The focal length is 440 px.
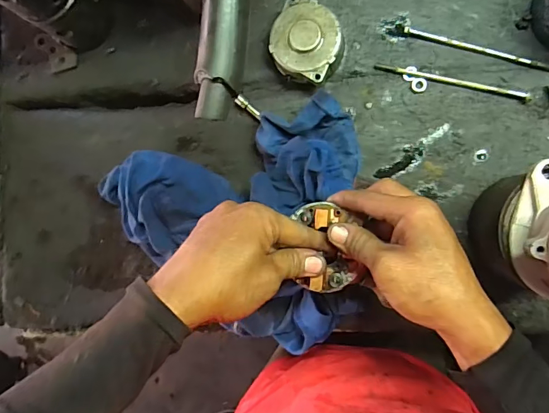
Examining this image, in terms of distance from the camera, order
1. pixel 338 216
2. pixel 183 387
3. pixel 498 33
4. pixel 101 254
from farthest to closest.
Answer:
pixel 183 387, pixel 101 254, pixel 498 33, pixel 338 216

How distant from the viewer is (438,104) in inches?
18.75

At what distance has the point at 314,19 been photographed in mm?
459

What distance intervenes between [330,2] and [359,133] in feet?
0.511

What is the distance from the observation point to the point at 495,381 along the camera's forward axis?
288mm

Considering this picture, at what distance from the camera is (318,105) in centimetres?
45.7

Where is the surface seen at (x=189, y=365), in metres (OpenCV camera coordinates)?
(-0.264, 0.497, 1.412)

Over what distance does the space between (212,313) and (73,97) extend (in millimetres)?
399

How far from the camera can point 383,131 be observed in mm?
486

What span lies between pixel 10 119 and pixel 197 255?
410mm

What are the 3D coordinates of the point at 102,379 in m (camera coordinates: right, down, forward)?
(-0.103, 0.104, 0.273)

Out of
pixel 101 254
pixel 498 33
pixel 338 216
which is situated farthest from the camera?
pixel 101 254

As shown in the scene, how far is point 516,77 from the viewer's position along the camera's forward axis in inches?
18.17

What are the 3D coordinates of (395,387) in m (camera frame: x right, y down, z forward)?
(0.128, 0.190, 0.463)

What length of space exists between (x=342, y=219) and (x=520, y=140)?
23.8 centimetres

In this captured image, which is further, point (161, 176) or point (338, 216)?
point (161, 176)

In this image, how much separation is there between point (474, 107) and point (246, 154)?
26.3cm

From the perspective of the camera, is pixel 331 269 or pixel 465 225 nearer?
pixel 331 269

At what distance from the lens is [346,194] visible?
0.371 meters

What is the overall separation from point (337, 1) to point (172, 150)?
0.851 ft

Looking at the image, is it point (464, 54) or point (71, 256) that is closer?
point (464, 54)

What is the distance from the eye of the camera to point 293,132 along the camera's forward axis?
459 millimetres

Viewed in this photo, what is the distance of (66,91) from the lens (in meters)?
0.559
